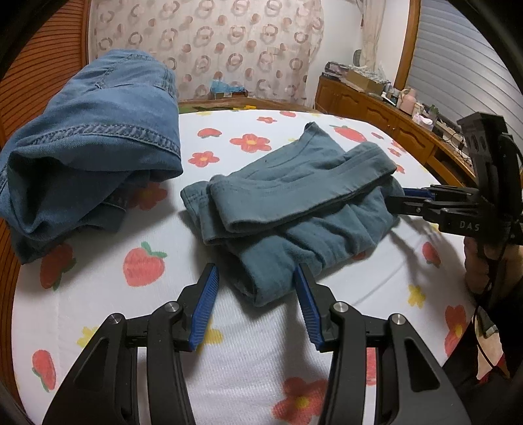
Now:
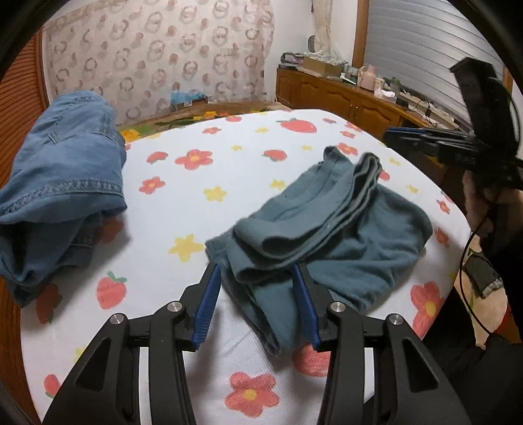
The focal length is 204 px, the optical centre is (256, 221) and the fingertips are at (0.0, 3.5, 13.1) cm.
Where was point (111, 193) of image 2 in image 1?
[170, 151]
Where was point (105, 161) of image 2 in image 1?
[166, 116]
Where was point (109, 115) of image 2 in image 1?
[171, 75]
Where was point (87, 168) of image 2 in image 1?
[146, 117]
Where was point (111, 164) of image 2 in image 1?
[172, 122]
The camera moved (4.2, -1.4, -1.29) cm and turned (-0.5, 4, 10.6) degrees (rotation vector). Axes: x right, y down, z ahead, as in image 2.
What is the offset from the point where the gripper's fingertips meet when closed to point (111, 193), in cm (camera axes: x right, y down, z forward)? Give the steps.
In image 1: (170, 151)
Lens distortion: too large to triangulate
Estimated depth ≈ 13.6 cm
Right of the camera ≈ -12.0 cm
Down from the camera ≈ -2.3 cm
Offset = (right, down, depth) - fingertips = (-12.0, -2.3, 13.6) - (0.0, 3.5, 13.1) = (-12.0, -5.8, 0.5) cm
Between the fingers? no
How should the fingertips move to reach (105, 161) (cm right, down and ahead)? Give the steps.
In image 1: (166, 116)
Lens distortion: large, but it mostly cancels out here
With the camera's turn undone = (166, 116) rotated by (0.5, -4, -10.6) degrees = (129, 130)
Disparity in y = 130 - 161 = -31 px
Pixels from centre = 130 - 221 = -91 px
Depth = (focal length · move down - pixels from centre · move ahead) / disparity = (204 · (-1.4) - (-91) · (-1.29)) / (-31) = (-285.6 - 117.39) / (-31) = -402.99 / (-31) = 13.0 cm
Right of the camera ≈ -12.7 cm
Down from the camera ≈ -5.0 cm
Offset = (right, down, depth) - fingertips = (-12.7, -5.0, 13.0) - (0.0, 3.5, 13.1) = (-12.7, -8.5, -0.1) cm
Between the fingers? no
